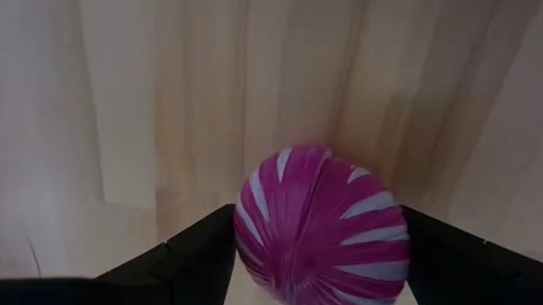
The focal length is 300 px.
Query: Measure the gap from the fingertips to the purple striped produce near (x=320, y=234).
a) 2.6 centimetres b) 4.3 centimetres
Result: a
